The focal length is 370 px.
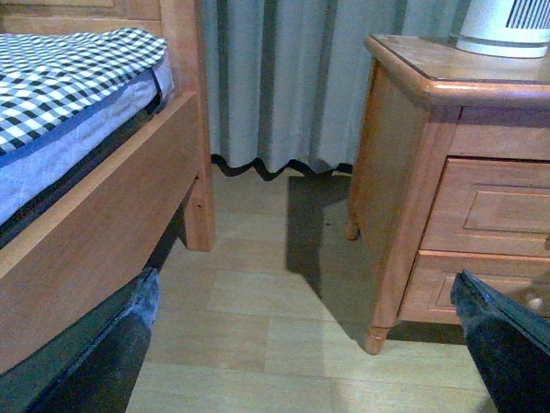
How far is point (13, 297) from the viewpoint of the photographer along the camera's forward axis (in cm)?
25.1

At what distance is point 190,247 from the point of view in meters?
0.889

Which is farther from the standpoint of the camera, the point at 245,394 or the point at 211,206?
the point at 211,206

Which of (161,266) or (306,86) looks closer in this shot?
(161,266)

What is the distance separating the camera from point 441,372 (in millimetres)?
634

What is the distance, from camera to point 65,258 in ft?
1.013

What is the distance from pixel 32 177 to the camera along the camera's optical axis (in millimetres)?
299

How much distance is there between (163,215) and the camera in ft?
1.747

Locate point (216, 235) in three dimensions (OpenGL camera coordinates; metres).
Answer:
(-0.149, -0.075, -0.938)

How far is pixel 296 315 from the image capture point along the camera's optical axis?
732 mm

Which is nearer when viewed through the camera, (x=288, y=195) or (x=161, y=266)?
(x=161, y=266)

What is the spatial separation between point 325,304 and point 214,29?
76.5 cm

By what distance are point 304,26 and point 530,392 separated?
1033mm

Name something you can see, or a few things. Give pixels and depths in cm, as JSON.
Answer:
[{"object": "nightstand", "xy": [410, 157], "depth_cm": 47.5}]

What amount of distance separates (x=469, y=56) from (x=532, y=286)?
0.351m

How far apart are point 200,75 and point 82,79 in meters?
0.323

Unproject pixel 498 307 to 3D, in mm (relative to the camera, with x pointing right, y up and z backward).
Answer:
(51, -23, -83)

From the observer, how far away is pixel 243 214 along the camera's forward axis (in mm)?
1036
